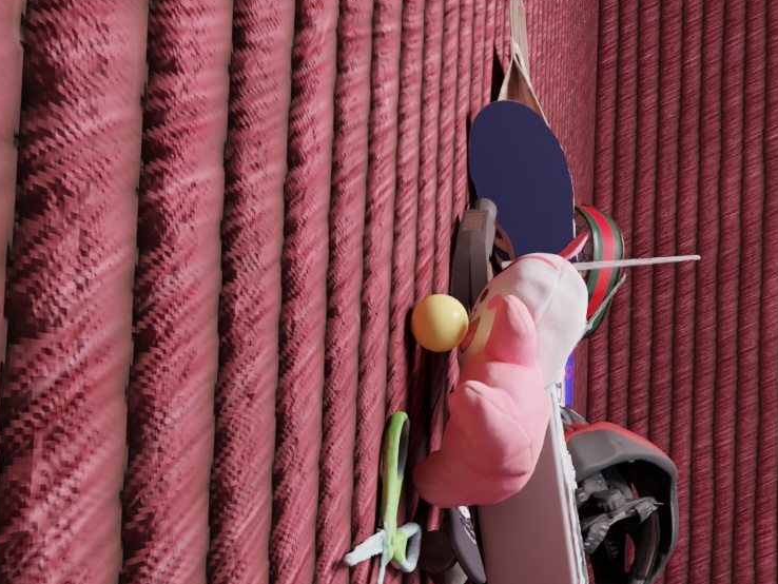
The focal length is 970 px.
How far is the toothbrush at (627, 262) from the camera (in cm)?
88.9
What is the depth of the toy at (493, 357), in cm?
70.9
